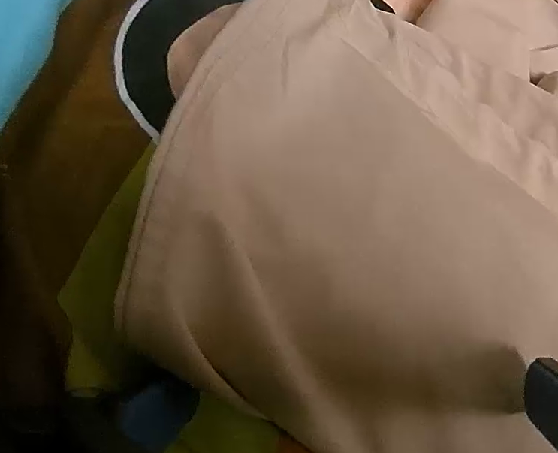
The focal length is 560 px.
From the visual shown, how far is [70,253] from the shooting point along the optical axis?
15.0 centimetres

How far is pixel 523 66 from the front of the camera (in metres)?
0.253

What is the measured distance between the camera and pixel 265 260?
0.472ft

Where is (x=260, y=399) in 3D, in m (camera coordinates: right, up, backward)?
(-0.005, -0.045, -0.140)

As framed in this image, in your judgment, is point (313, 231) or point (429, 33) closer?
point (313, 231)

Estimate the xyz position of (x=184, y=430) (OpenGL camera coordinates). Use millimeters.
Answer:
(-30, -61, -158)

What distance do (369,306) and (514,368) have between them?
2.01 inches

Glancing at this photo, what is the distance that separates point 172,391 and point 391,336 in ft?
0.211

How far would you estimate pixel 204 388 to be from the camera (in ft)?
0.452

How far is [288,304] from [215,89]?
0.206 feet

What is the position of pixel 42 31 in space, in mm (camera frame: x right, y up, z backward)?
(-62, 49, -128)

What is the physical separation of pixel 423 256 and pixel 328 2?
9.8cm

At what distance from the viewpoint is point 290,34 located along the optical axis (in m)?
0.177

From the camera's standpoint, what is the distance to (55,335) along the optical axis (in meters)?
0.134

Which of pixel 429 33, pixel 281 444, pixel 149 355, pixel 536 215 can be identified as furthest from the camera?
pixel 429 33

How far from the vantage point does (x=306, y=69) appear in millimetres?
175

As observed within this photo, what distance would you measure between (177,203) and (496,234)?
103 mm

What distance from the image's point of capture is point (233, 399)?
14.0 centimetres

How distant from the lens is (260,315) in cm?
13.7

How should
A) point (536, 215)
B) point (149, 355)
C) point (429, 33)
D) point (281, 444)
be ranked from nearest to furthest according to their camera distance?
point (149, 355), point (281, 444), point (536, 215), point (429, 33)

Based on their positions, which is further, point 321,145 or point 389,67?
point 389,67

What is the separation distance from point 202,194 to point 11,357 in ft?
0.212

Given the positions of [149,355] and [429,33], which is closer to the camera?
[149,355]
